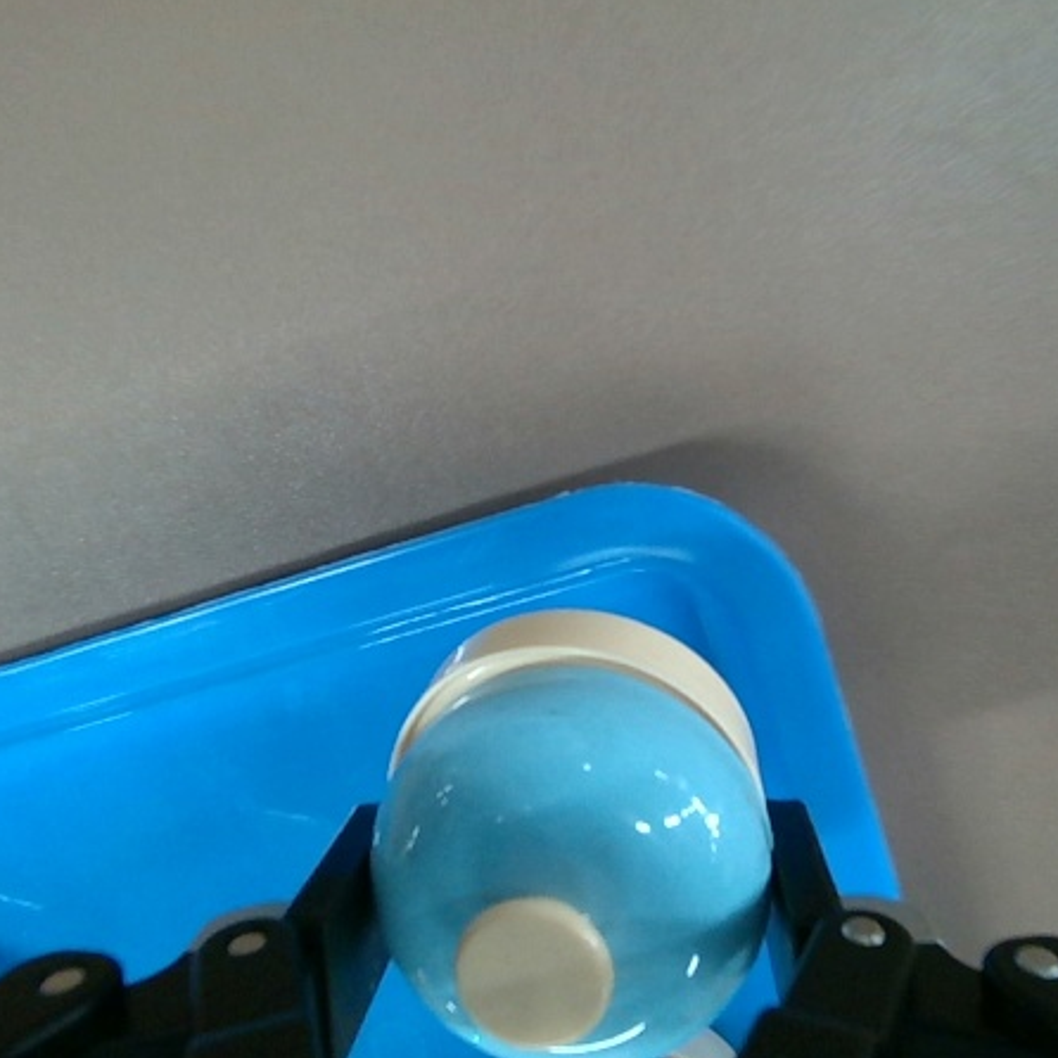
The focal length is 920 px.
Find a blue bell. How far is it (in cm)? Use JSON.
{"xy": [570, 883], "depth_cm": 11.7}
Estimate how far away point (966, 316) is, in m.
0.192
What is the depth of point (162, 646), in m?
0.191
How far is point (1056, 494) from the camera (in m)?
0.199
